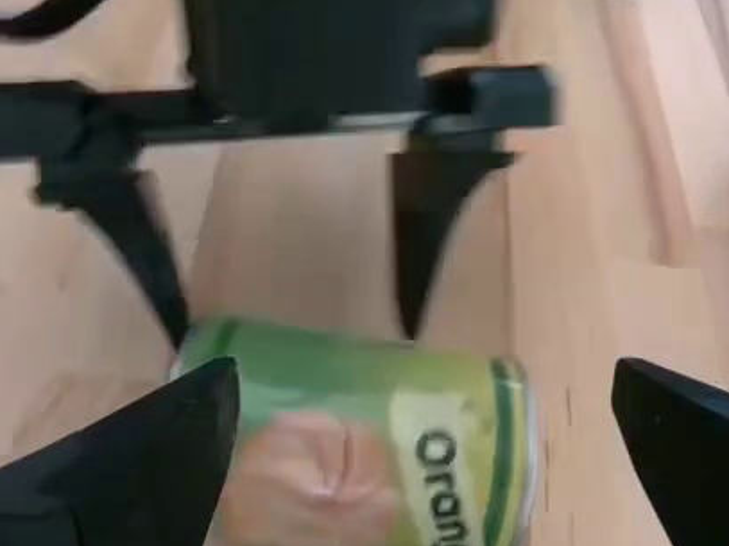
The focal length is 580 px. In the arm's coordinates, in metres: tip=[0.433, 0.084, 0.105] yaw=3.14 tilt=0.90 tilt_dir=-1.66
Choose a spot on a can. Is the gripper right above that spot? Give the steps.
Can: at (382, 466)
Spot straight below the gripper: (400, 447)
Gap right in the picture ≈ -0.005 m
Gap up in the picture ≈ -0.004 m
Picture right, in the arm's axes = (cos(yaw), sin(yaw)) = (cos(3.14), sin(3.14)) = (-1.000, 0.002)
Picture up, in the arm's axes = (-sin(yaw), cos(yaw)) = (-0.002, -1.000)
Move = gap right · picture right + gap up · picture up = -0.005 · (-1.000, 0.002) + (-0.004) · (-0.002, -1.000) = (0.005, 0.004) m
Goal = tip + move = (0.433, 0.084) + (0.005, 0.004) = (0.438, 0.088) m
Distance to move = √(0.005² + 0.004²) = 0.006 m
Lined up (within 0.02 m)? 0.006 < 0.02, so yes
